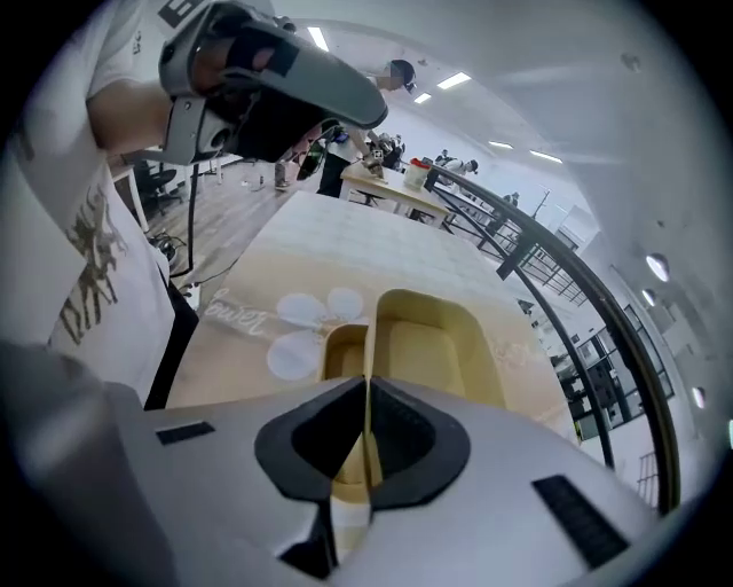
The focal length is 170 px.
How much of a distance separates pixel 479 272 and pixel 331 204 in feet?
1.845

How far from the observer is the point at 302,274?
298 mm

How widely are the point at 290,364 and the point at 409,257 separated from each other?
37.5cm

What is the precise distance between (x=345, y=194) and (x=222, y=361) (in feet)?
3.696

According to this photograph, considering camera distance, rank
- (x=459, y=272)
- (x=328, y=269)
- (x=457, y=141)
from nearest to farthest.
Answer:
1. (x=328, y=269)
2. (x=459, y=272)
3. (x=457, y=141)

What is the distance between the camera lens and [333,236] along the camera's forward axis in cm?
41.0

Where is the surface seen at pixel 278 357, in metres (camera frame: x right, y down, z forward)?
(-0.114, 0.082, 0.194)

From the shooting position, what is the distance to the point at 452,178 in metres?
1.266

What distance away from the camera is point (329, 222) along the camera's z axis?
45.2 cm

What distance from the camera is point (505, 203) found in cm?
76.8

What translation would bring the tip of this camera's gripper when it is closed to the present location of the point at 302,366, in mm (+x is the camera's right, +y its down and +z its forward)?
(-76, 40, 90)

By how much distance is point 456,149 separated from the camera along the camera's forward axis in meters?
4.432

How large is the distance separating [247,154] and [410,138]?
21.446 ft

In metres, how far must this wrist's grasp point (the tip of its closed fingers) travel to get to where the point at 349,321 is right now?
0.158

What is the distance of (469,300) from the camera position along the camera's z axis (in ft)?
1.327

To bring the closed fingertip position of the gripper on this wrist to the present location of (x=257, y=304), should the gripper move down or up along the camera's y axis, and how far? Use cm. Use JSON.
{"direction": "up", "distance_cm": 3.4}

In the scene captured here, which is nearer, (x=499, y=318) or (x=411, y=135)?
(x=499, y=318)

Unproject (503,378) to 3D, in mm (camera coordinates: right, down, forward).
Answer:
(262, 172, 268)

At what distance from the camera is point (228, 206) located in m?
1.700

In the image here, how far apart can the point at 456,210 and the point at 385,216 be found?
987 millimetres

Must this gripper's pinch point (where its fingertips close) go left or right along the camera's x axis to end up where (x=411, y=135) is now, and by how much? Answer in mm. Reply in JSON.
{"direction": "right", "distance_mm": 1327}

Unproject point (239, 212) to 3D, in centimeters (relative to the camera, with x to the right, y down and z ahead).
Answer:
(-157.0, -95.2, 168.7)

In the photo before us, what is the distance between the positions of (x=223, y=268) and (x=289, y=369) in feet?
4.756

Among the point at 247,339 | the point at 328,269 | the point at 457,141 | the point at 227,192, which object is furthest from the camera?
the point at 457,141

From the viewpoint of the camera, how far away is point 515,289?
288.0 cm

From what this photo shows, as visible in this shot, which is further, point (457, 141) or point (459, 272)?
point (457, 141)

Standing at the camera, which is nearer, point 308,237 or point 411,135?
point 308,237
